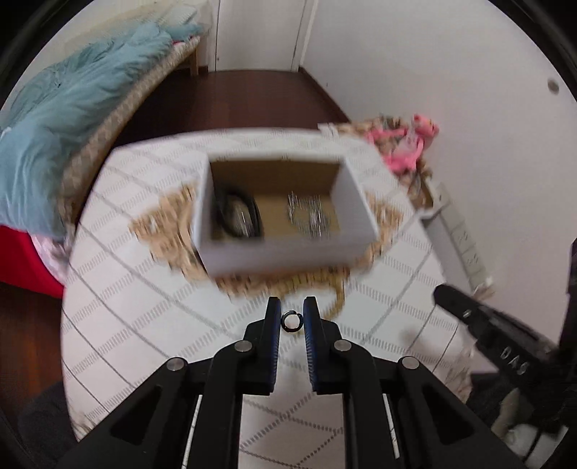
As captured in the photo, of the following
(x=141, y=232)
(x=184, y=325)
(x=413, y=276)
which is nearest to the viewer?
(x=184, y=325)

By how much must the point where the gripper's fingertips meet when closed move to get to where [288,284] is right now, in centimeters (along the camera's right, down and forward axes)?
(-0.2, 1.0, 11.6)

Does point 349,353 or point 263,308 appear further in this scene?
point 263,308

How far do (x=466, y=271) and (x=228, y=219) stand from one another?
2.541 feet

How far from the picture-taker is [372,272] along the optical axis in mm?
275

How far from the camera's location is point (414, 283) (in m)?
0.28

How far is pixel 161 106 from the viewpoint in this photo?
1186 millimetres

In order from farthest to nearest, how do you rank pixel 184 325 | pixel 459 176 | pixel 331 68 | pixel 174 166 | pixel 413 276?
pixel 331 68 → pixel 459 176 → pixel 174 166 → pixel 413 276 → pixel 184 325

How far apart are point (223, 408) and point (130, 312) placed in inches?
8.94

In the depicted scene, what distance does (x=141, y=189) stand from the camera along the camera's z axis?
280 mm

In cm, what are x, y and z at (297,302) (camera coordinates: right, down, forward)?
(0.8, 6.4, 24.0)

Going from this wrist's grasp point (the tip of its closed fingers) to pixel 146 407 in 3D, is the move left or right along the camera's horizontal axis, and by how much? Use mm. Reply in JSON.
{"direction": "left", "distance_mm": 43}

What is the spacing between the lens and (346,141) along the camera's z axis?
41.8 centimetres

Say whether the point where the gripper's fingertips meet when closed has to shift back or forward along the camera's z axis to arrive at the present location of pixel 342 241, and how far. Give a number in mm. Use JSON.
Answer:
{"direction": "forward", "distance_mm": 79}

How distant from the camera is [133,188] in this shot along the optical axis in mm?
277

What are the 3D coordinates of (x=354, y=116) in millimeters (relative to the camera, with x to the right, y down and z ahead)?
(396, -795, 1164)

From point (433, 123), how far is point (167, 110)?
157.6cm

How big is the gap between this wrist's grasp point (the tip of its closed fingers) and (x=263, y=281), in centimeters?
11.9

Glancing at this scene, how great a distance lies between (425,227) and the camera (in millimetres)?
786

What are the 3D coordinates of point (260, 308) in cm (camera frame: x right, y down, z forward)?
(-3.2, 6.9, 22.9)

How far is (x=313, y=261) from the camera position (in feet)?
0.79

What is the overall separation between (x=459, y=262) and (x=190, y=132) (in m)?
1.44

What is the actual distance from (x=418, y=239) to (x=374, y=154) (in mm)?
209

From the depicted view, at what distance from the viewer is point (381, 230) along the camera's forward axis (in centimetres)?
31.3

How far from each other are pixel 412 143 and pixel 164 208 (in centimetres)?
81.8

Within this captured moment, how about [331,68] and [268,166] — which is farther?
[331,68]

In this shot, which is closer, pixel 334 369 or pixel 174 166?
pixel 334 369
